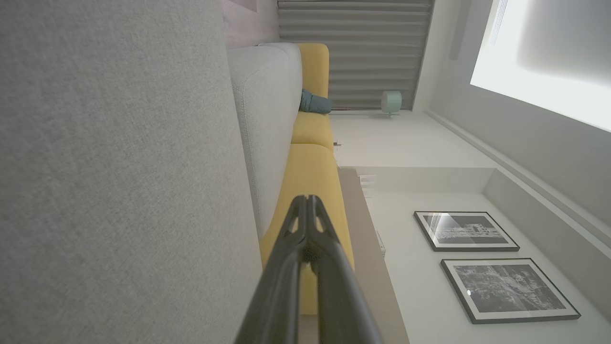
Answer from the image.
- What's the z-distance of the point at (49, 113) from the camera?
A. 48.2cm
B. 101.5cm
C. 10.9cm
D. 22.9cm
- C.
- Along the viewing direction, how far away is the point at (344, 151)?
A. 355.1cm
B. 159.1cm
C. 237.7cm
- C.
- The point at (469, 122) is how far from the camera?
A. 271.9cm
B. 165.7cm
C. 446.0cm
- A.
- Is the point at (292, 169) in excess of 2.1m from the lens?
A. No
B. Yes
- A.
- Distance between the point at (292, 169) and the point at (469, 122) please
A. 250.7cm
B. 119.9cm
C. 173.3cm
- A.
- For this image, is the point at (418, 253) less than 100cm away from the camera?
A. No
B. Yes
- A.
